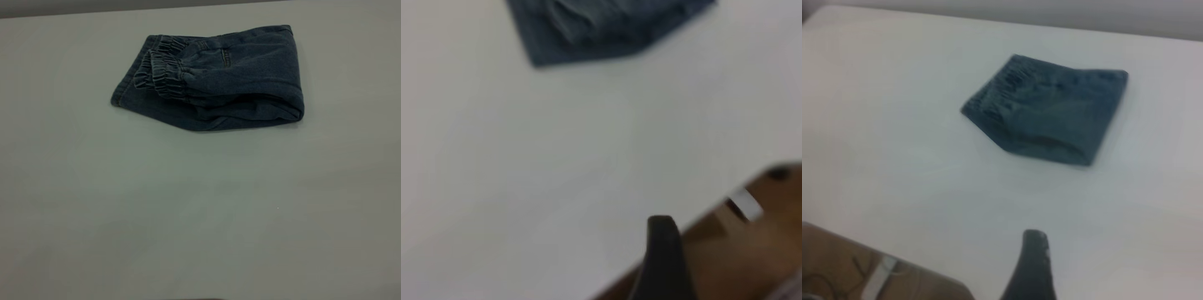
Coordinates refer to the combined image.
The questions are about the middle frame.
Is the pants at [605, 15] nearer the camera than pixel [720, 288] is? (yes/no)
yes
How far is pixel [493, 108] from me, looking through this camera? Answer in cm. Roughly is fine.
Looks like 55 centimeters.
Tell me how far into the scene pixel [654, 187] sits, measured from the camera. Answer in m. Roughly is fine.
I'd say 0.50 meters.
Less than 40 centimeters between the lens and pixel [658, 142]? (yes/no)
no
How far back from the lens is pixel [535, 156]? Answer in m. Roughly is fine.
About 0.52 meters from the camera.
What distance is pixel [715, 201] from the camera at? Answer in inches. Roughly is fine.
About 19 inches from the camera.
